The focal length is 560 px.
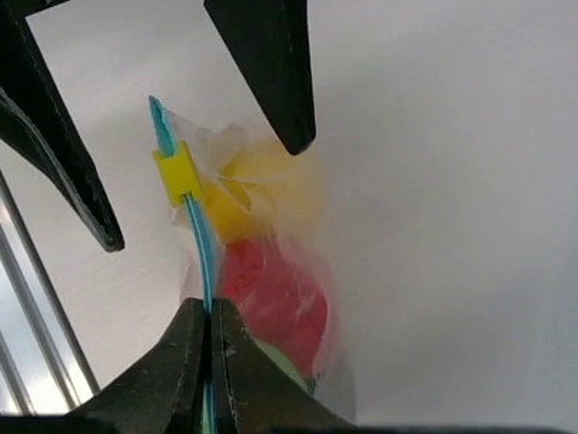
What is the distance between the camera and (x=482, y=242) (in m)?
0.364

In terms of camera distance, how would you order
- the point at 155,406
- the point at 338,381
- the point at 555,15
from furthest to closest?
the point at 555,15 → the point at 338,381 → the point at 155,406

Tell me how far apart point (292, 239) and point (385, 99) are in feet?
0.374

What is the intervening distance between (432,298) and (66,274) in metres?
0.236

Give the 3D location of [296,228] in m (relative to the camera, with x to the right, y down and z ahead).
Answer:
(0.004, 0.007, 0.364)

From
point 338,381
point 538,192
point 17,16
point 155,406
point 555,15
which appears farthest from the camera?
point 555,15

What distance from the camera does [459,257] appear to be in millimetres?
362

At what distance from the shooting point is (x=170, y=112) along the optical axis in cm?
37.3

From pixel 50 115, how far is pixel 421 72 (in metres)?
0.308

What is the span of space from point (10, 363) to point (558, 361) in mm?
342

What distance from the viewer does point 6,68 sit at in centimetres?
11.6

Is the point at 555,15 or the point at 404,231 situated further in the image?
the point at 555,15

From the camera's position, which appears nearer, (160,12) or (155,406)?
(155,406)

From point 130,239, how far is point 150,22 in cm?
15.9

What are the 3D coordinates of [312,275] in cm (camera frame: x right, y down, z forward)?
(1.4, 3.7, 35.3)

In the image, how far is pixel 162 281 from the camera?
359 millimetres

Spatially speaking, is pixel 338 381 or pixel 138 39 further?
pixel 138 39

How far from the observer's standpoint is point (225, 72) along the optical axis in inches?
15.29

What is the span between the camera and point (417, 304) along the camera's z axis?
0.355 m

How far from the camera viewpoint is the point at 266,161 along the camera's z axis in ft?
1.220

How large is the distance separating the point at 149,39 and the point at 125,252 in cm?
15.4

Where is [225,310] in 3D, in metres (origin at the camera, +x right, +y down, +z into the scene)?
(-0.015, 0.022, 0.130)

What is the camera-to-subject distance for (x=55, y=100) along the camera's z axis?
0.124 metres
